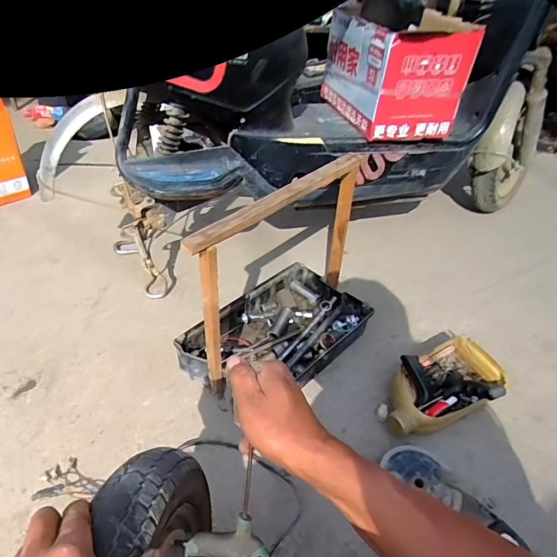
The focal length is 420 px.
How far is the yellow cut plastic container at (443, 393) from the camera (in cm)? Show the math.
Edge pixels: (381, 419), (495, 359)
Real size ≈ 23.9 cm
Size in the image = √((495 − 381)² + (419 − 359)²) = 129 px
Depth = focal length × real size ÷ size in the image = 420 × 23.9 ÷ 129 = 77.8 cm
